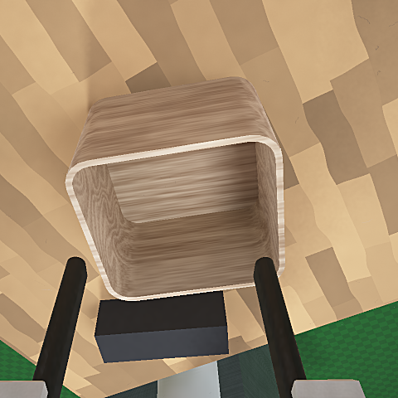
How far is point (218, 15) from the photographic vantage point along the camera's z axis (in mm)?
276

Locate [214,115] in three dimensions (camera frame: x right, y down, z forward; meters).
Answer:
(0.009, -0.051, 0.256)

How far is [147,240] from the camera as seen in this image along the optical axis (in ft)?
1.163

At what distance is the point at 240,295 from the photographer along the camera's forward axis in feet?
1.458

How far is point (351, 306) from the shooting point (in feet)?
1.525

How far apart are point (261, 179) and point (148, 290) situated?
12.0 cm

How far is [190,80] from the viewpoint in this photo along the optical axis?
302 millimetres

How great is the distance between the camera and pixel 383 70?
30.6 cm

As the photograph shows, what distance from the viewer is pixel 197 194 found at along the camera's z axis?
1.177 feet

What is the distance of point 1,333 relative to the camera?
46.3 cm

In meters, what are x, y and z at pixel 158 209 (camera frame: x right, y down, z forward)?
(-0.035, 0.009, 0.366)

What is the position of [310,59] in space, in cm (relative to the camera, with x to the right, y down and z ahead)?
(7.8, -9.7, 29.8)

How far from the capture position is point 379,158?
0.351m
